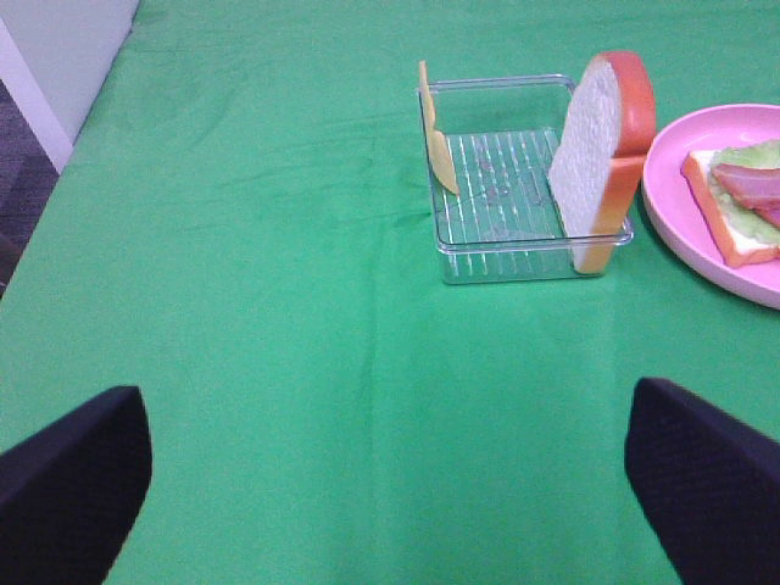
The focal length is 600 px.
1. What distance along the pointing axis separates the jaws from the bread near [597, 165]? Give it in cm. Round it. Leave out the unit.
29
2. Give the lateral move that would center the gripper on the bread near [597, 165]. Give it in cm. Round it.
right by 14
